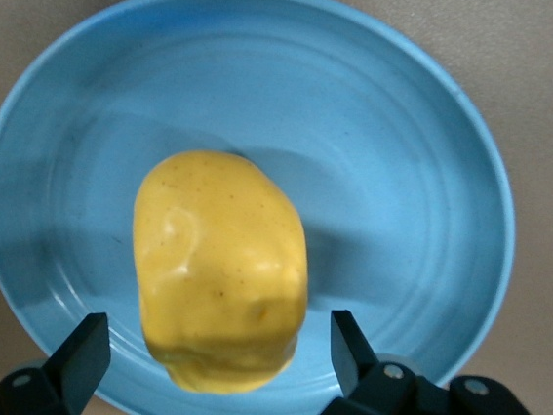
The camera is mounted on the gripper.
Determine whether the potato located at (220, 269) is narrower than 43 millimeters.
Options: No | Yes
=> No
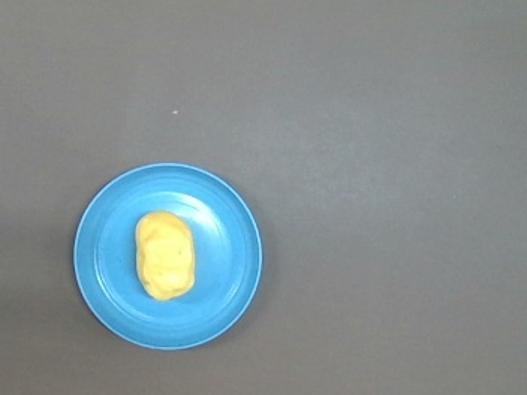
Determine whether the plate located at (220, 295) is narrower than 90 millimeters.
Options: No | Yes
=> No
